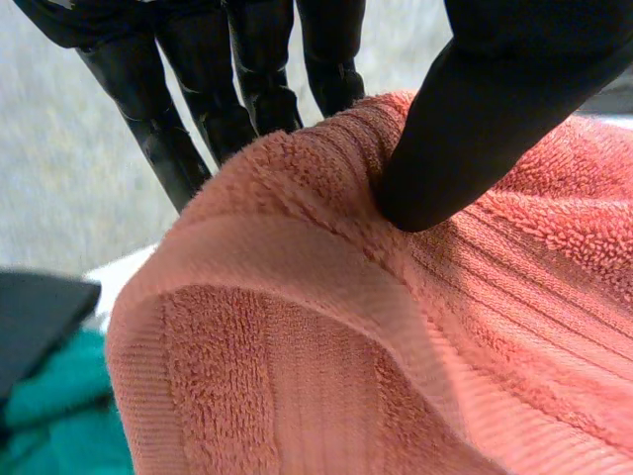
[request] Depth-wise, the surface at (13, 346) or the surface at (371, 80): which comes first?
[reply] the surface at (13, 346)
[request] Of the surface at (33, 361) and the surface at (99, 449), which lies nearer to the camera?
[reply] the surface at (99, 449)
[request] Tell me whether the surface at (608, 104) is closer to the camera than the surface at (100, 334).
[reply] no
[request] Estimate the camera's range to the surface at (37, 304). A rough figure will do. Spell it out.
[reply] thirty-four centimetres
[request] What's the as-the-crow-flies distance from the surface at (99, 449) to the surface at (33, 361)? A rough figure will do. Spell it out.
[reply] eleven centimetres
